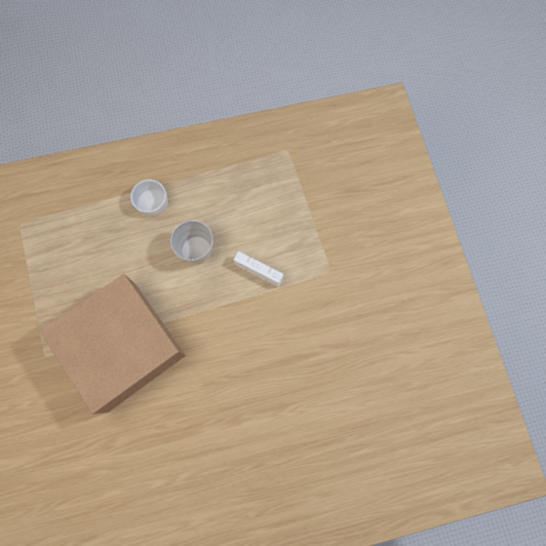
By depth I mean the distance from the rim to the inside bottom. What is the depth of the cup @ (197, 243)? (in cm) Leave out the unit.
6.9
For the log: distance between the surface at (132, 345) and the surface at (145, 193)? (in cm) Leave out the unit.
36.0
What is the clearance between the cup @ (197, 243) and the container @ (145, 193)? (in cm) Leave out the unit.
7.6
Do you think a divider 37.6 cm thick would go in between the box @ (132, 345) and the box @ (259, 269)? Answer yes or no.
No
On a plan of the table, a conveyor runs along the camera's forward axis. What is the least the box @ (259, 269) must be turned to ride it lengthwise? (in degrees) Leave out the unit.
67
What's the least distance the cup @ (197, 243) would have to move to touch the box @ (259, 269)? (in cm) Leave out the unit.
4.9
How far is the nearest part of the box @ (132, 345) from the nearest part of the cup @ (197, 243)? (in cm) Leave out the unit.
10.3
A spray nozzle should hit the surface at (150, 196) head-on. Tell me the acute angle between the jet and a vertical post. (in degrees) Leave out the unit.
1
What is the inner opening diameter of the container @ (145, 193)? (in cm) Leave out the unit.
7.1
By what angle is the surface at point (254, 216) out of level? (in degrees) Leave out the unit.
0
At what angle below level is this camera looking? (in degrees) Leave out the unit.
75
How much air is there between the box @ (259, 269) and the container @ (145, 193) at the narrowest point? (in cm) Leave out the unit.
19.4
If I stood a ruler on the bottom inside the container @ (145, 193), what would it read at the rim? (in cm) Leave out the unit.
3.8
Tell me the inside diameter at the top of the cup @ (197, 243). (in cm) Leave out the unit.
8.2
